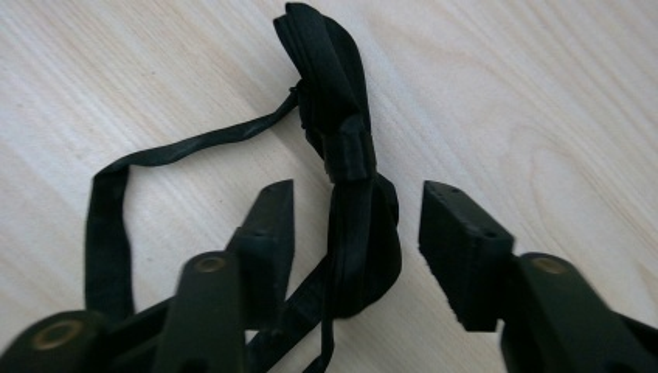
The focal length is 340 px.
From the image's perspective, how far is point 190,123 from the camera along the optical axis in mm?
130

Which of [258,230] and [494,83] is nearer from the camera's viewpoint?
[258,230]

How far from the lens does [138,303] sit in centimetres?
12.6

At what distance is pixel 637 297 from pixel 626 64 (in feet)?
0.340

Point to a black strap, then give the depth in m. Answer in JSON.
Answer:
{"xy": [342, 156], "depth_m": 0.092}

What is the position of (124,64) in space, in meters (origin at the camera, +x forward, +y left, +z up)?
(0.127, 0.077, 0.046)

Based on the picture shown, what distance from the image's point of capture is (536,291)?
0.060 metres

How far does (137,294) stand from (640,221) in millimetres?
213

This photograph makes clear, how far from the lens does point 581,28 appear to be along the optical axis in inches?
5.81

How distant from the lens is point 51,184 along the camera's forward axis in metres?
0.124

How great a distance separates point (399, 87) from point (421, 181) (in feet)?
0.129

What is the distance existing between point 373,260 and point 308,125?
0.055m

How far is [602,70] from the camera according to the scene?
0.148 meters

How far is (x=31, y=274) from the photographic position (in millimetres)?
122

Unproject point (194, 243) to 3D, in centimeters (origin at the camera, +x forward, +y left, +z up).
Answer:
(12.9, 5.1, -2.2)

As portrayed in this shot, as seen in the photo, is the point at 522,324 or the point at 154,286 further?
the point at 154,286

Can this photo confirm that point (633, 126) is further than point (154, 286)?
Yes

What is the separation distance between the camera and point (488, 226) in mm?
75
